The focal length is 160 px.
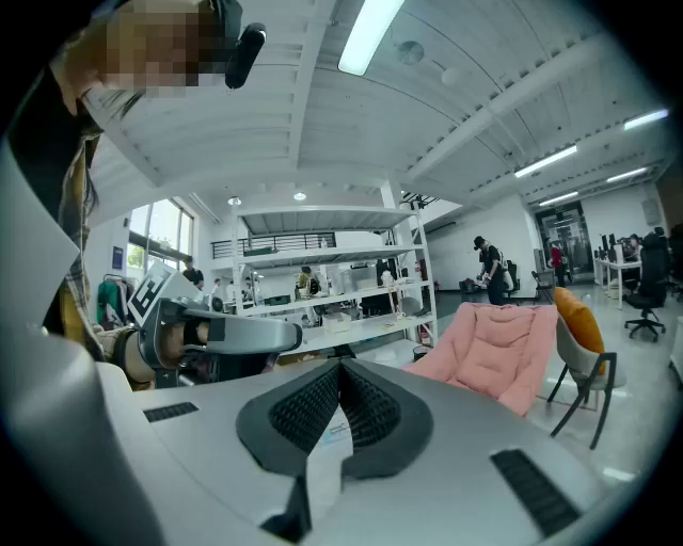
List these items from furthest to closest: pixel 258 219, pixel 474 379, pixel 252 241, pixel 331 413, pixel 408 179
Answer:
pixel 408 179 → pixel 252 241 → pixel 258 219 → pixel 474 379 → pixel 331 413

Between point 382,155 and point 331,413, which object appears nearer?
point 331,413

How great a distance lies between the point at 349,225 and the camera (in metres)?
2.028

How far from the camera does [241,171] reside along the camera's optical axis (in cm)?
177.1

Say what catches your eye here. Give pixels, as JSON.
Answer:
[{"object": "pink chair", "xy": [497, 347]}]

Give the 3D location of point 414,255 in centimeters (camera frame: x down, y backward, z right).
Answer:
(-27.8, -196.4, 93.3)

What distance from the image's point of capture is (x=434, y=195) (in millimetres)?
2906

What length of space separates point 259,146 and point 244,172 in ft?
1.332

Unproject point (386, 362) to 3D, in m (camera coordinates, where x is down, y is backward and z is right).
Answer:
(0.969, -1.683, 0.511)

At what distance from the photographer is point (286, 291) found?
1.628 meters

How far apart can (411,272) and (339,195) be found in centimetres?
398.0

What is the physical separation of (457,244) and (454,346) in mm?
5033

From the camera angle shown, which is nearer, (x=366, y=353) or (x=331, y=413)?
(x=331, y=413)

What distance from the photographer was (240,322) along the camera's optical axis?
0.119m

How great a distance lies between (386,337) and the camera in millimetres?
2375

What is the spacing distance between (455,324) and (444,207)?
432.7cm

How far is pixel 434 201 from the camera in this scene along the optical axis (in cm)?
418.5

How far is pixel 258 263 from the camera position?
1402mm
